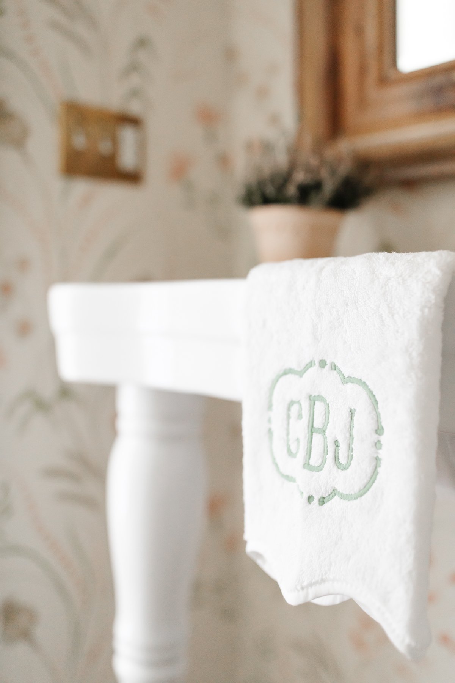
Prompt: Is the wooden light switch plate in front of the green embroidered monogram seen at 324,432, as seen from the camera?
Options: No | Yes
Response: No

Prompt: Looking at this photo, what's the depth of the terracotta pot?
Options: 2118mm | 1084mm
Response: 1084mm

Prompt: The spot at 83,424 or the potted plant, farther from camera?
Options: the potted plant | the spot at 83,424
Response: the spot at 83,424

Prompt: what's the real distance the potted plant seen at 299,199 to the terracotta pot seen at 294,232
Options: 24mm | 14mm | 76mm | 43mm
Response: 43mm

Prompt: I need to know if the spot at 325,526 is closer than 600mm to the camera.
Options: No | Yes
Response: No

Prompt: Find the depth of the spot at 318,175.
Options: 261mm | 1108mm | 2284mm | 537mm
Response: 1108mm

